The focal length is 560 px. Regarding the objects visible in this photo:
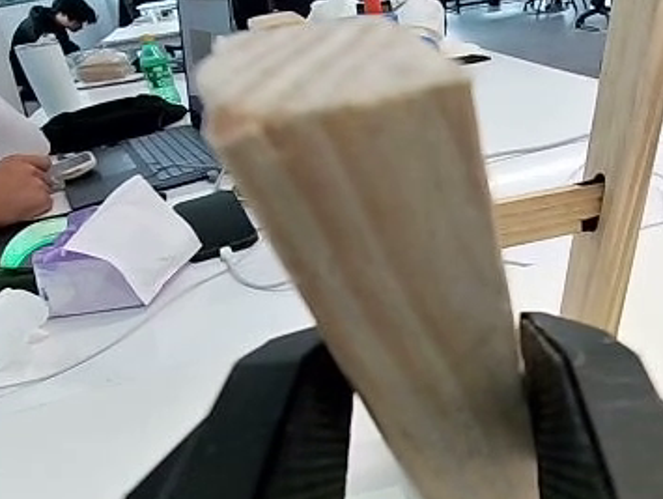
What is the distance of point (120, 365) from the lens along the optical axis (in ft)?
1.601

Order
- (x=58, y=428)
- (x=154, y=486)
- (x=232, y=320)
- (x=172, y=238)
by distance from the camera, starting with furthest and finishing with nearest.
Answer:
(x=172, y=238), (x=232, y=320), (x=58, y=428), (x=154, y=486)

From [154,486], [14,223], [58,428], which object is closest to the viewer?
[154,486]

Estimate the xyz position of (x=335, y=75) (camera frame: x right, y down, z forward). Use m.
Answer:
(0.001, -0.021, 0.070)

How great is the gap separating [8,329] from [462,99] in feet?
1.734

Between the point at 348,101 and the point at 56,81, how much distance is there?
1.455 metres

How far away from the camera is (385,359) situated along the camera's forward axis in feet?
0.251

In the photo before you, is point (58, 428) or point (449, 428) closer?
point (449, 428)

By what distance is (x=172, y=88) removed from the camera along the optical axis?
4.523ft

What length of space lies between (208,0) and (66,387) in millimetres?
683

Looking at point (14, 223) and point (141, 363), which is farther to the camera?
point (14, 223)

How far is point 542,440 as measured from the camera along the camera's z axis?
0.076 meters

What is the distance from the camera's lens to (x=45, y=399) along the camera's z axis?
1.532 feet

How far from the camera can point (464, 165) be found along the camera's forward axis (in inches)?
2.70

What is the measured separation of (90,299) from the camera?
56.9cm

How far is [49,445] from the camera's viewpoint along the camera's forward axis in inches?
16.36

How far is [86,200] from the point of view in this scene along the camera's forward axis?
0.882 m

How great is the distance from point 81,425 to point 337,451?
1.312 ft

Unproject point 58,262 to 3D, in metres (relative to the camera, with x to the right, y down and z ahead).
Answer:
(-0.238, 0.014, 0.559)

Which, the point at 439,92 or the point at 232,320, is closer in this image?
the point at 439,92

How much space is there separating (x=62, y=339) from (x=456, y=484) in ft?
1.713

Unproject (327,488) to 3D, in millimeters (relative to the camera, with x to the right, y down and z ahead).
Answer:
(-1, 32, 75)

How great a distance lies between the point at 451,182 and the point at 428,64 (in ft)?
0.048
